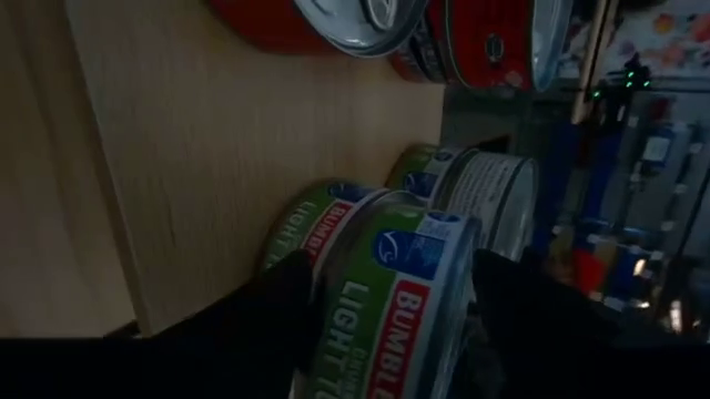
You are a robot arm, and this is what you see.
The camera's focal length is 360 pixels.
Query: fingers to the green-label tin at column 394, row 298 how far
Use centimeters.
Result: 1.3 cm
